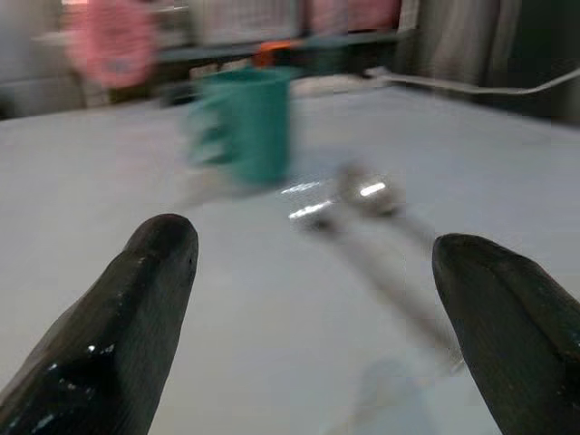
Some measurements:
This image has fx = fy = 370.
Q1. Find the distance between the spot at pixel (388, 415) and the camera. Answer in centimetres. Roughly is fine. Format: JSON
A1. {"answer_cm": 14}

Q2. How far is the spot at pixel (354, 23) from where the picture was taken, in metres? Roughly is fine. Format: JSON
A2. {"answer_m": 0.84}

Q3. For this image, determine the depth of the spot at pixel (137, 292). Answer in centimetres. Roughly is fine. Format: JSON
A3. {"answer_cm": 6}

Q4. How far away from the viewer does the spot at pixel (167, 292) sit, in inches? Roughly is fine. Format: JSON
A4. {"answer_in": 3}

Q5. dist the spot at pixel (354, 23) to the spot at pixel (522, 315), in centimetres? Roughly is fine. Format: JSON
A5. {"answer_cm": 91}

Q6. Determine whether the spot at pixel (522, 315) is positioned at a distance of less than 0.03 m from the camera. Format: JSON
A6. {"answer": false}

